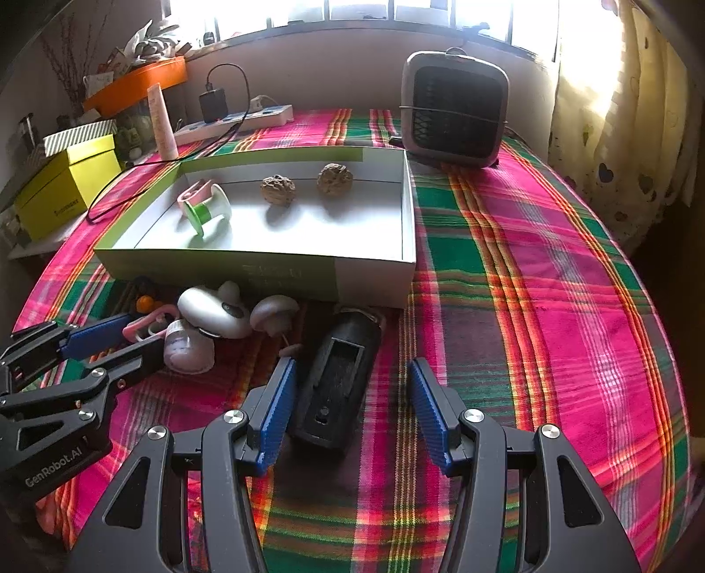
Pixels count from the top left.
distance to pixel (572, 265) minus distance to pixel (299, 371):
4.5 cm
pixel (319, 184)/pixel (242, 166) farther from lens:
pixel (242, 166)
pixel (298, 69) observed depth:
44.6 cm
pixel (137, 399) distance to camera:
11.2 cm
